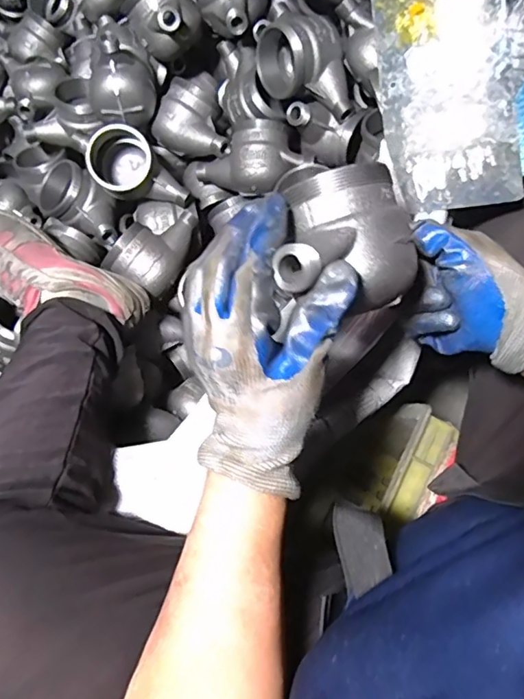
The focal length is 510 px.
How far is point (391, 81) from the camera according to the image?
0.465m

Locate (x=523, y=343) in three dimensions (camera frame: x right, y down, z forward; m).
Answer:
(0.176, -0.004, 0.344)

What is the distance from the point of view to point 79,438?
410 mm

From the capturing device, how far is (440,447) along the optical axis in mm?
512

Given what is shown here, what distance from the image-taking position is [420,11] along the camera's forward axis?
0.460 meters

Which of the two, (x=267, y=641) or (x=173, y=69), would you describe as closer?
(x=267, y=641)

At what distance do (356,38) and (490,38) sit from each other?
168 millimetres

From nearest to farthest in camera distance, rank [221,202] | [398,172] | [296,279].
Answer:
[296,279]
[398,172]
[221,202]

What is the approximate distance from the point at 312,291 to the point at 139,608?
213mm

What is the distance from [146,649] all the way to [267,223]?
0.247 m

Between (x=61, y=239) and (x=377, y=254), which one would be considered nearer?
(x=377, y=254)

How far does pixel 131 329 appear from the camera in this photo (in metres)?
0.594

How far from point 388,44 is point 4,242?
0.431m

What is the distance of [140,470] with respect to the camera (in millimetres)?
446

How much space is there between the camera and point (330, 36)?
57.2 cm

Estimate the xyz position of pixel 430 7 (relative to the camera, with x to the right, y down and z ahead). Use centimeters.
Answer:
(15.2, -31.0, 45.9)

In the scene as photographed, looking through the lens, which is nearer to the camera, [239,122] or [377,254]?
[377,254]

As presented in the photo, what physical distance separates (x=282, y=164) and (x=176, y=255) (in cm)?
17.5

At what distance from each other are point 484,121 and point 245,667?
1.548ft

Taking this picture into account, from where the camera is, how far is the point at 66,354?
46.9 centimetres

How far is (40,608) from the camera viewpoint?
283 millimetres

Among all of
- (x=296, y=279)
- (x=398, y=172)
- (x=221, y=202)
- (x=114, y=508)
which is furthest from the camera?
(x=221, y=202)

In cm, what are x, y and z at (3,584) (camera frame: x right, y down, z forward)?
(-14.0, 12.7, 28.2)
